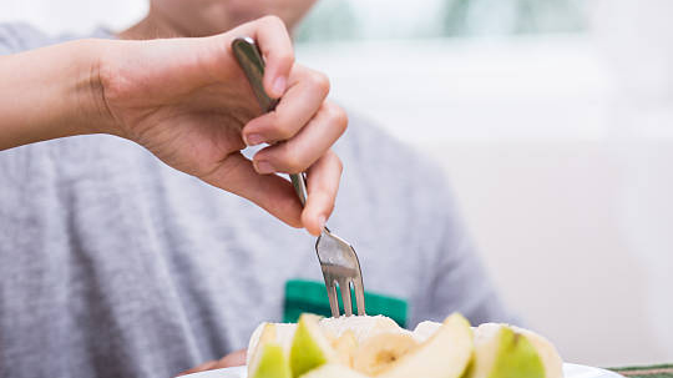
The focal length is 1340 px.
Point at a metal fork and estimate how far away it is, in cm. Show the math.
Position in the image: (327, 242)
Opposite edges: (239, 38), (359, 312)
Size in pixels = √((359 − 239)² + (312 − 38)²) = 299 px
Real size ≈ 15.6 cm
Distance = focal length × real size / size in pixels = 1340 × 15.6 / 299 = 69.9 cm
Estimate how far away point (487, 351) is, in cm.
55.8
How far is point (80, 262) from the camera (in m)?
1.022
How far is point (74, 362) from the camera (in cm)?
101.0
